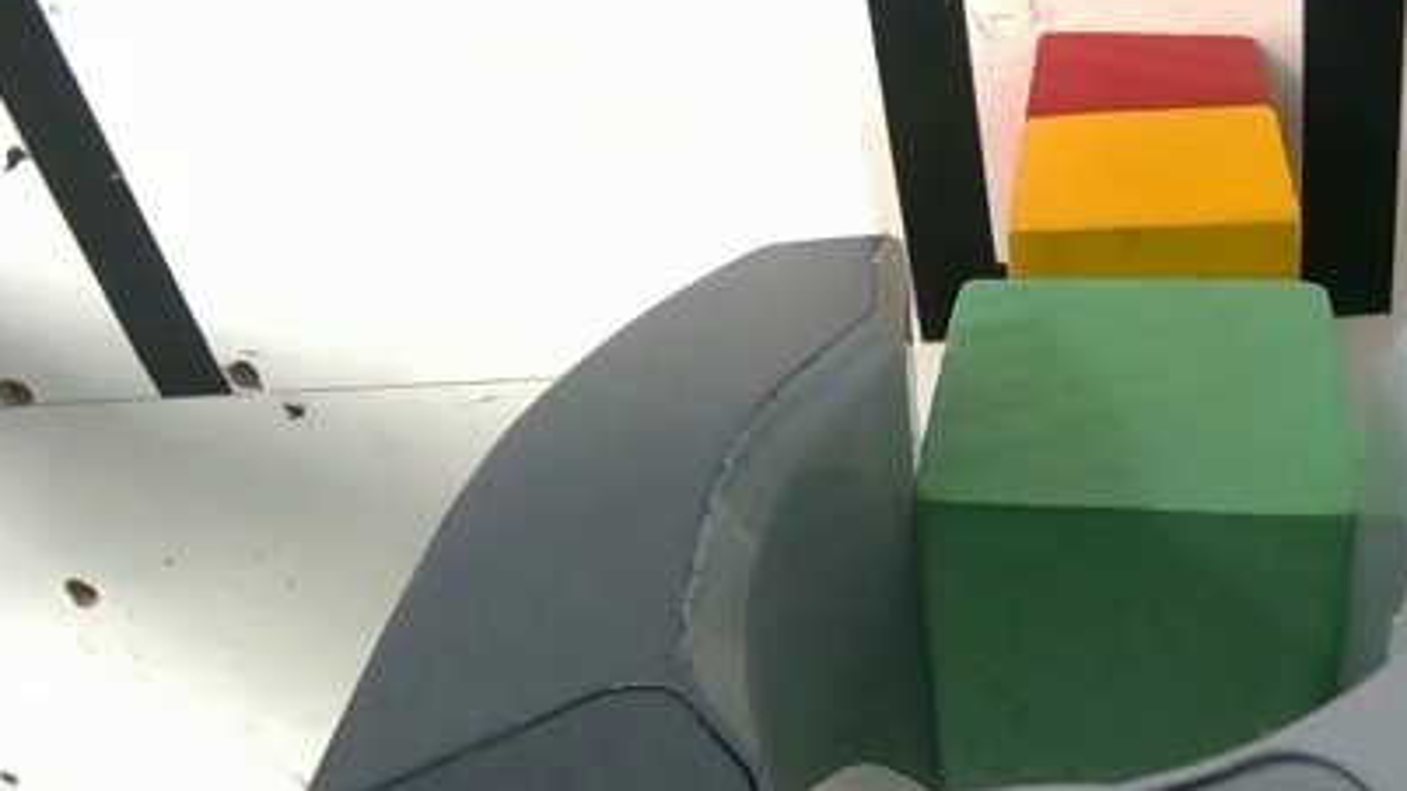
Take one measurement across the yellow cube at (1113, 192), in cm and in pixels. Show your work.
True span: about 4.0 cm
Edge pixels: (1013, 192), (1293, 192)
Apparent span = 1293 - 1013 = 280 px
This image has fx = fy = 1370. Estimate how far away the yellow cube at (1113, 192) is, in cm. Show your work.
Distance from the camera = focal length * true span / apparent span = 1370 * 4.0 / 280 = 19.6 cm
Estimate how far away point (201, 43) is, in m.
0.276
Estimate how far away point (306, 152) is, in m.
0.287
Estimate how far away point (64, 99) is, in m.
0.288
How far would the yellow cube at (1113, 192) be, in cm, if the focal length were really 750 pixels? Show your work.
Distance from the camera = focal length * true span / apparent span = 750 * 4.0 / 280 = 10.7 cm
